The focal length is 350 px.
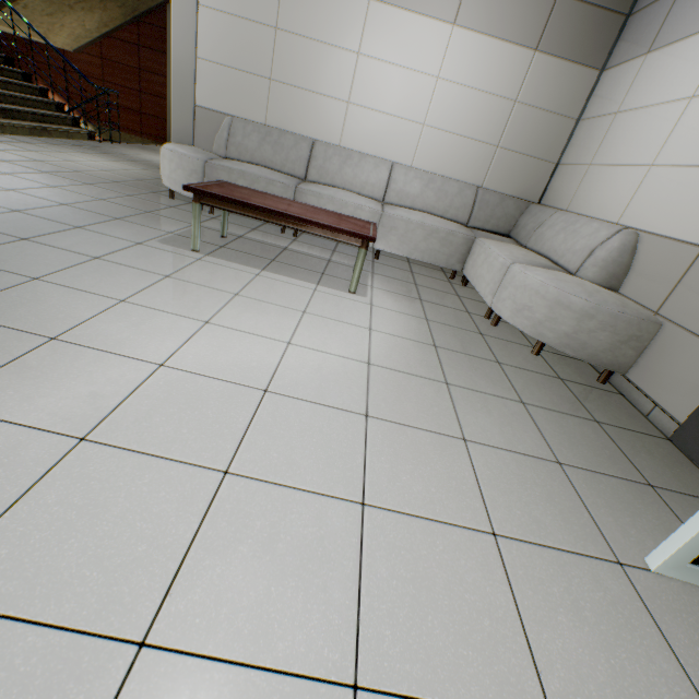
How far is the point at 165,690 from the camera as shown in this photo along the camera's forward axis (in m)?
0.74

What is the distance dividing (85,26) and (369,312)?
11.3 m

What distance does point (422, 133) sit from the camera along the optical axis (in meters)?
4.52

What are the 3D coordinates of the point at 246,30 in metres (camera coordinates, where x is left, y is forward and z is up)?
(1.23, 4.15, 3.80)

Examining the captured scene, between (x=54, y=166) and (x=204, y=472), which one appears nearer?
(x=204, y=472)

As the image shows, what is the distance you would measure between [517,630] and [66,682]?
3.67 ft

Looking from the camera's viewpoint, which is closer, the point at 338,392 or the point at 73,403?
the point at 73,403

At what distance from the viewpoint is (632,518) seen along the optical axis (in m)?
1.54

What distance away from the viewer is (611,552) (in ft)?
4.44

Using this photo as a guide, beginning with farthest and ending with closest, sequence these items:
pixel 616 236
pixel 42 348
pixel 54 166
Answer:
pixel 54 166 > pixel 616 236 > pixel 42 348

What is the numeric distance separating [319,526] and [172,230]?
3288 millimetres

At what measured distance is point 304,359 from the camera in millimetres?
1994

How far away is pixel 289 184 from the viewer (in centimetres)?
412

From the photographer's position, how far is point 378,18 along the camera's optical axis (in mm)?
4020

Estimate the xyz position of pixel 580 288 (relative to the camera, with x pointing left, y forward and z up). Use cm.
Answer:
(-176, 266, 46)

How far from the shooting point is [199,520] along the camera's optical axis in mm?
1064

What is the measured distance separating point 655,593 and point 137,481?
1830 millimetres

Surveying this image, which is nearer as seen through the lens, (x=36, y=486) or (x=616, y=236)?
(x=36, y=486)

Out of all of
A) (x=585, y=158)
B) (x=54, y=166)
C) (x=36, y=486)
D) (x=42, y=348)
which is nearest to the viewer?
(x=36, y=486)

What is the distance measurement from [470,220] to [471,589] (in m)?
4.57

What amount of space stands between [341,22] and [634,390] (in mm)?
4887

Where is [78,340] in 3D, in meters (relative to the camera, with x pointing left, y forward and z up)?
(1.28, 1.65, 0.04)

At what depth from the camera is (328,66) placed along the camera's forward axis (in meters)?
4.26
